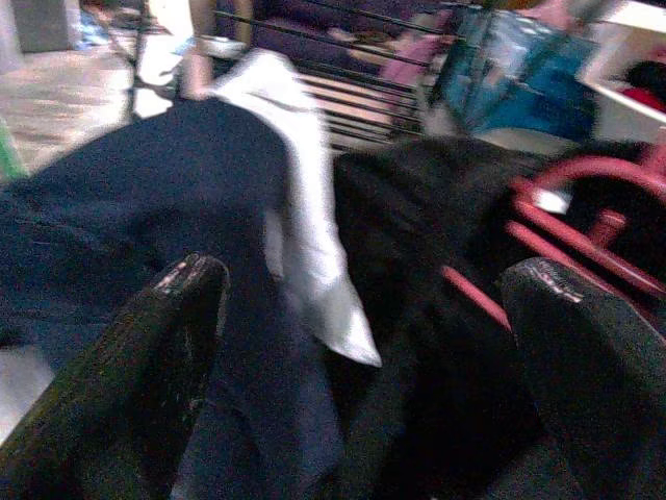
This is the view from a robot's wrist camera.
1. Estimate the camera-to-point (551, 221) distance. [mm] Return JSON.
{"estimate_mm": 232}
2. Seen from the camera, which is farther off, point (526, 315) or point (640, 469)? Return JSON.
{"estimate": "point (526, 315)"}
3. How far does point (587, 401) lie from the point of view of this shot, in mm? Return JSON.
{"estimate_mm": 72}
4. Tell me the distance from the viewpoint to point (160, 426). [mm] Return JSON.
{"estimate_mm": 67}
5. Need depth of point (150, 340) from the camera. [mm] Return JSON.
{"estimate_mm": 67}
